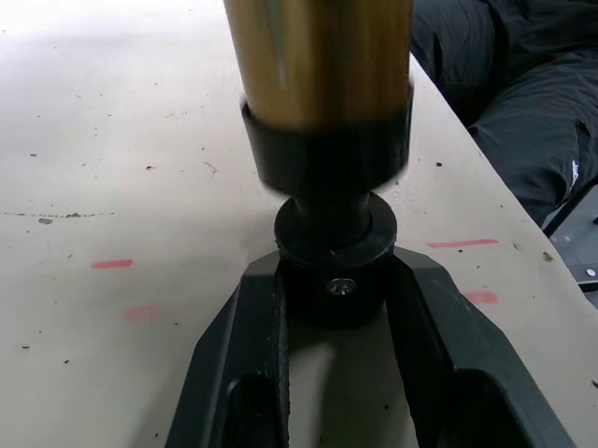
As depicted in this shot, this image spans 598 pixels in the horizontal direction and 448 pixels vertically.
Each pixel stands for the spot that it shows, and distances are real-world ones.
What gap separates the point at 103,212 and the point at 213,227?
3.8 cm

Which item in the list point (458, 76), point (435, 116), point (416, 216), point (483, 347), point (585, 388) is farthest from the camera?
point (458, 76)

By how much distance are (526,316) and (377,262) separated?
0.05m

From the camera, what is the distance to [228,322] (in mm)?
67

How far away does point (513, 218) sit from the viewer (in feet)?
0.40

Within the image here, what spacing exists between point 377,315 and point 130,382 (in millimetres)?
62

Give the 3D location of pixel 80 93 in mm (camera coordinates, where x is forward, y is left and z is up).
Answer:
(172, 101, 61)

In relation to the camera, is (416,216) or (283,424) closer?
(283,424)

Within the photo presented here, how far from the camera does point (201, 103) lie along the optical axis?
16.8cm

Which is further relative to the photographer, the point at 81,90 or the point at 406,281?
the point at 81,90

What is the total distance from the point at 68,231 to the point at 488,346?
11.8 cm

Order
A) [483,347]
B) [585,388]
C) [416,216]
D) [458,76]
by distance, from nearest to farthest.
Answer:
[483,347] < [585,388] < [416,216] < [458,76]

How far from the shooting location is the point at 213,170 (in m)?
0.14

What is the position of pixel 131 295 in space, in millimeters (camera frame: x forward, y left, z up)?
(99, 44, -20)

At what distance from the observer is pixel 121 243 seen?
0.365 ft

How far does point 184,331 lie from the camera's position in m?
0.09

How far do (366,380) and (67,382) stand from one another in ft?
0.23

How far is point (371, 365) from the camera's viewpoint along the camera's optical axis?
0.09 meters

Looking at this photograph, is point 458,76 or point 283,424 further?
point 458,76

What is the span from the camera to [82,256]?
0.356ft

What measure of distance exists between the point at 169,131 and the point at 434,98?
0.409 feet

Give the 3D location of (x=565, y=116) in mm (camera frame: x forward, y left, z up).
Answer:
(479, -360, 142)

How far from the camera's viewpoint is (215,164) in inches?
5.43
